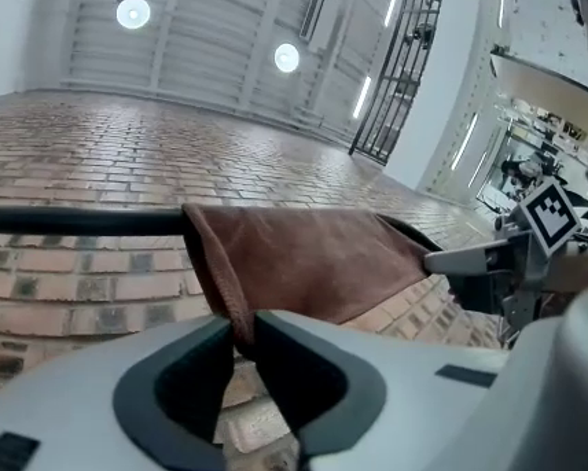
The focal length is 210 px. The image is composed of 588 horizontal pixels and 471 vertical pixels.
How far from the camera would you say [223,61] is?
3038 millimetres

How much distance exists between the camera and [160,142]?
84.8 cm

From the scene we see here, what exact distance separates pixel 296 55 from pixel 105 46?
3397 mm

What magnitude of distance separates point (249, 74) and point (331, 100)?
2.369 m

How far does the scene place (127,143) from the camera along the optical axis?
691 millimetres

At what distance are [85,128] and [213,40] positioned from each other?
3.728m

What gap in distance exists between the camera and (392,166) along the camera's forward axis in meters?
3.338

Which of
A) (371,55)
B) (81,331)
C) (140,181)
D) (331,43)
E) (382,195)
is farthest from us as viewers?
(371,55)

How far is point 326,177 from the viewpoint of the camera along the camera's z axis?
1446mm

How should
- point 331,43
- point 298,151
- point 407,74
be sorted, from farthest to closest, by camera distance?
point 331,43
point 407,74
point 298,151

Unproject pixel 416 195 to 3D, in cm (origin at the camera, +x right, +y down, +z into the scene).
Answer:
(172.3, -50.7, 275.9)

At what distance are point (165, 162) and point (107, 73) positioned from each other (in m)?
3.649

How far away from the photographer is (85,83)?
5.465ft

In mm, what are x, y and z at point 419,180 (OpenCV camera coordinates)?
(1993, -797, 3060)

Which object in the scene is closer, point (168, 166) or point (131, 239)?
point (131, 239)

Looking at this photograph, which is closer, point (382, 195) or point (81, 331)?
point (81, 331)

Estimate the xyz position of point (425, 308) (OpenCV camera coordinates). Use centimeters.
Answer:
(40.2, 22.3, 59.9)

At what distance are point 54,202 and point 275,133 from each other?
280.7cm

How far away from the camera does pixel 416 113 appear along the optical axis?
2858mm

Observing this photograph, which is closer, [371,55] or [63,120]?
[63,120]

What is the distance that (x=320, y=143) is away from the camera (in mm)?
3715

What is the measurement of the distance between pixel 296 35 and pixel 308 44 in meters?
0.363

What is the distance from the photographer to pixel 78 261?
0.790 feet
